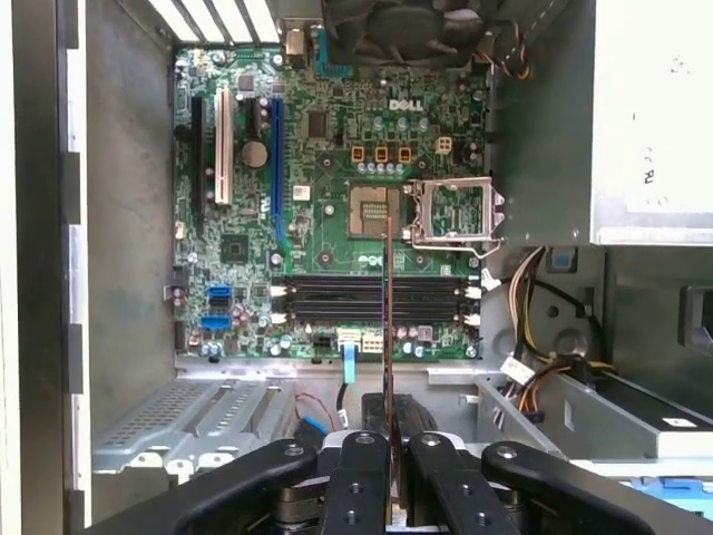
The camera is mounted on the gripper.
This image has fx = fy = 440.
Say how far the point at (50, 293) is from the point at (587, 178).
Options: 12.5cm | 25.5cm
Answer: 25.5cm
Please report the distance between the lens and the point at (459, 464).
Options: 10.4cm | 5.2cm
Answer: 10.4cm
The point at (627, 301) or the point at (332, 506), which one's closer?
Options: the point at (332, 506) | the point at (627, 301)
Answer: the point at (332, 506)
